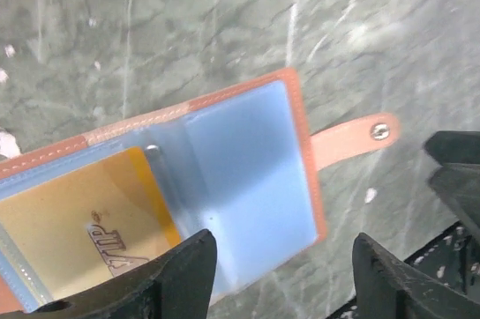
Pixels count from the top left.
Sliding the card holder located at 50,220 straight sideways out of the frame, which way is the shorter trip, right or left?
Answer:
Left
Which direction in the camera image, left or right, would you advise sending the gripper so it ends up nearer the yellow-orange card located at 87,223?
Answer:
Left
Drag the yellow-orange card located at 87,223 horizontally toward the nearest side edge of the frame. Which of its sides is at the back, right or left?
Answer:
Right
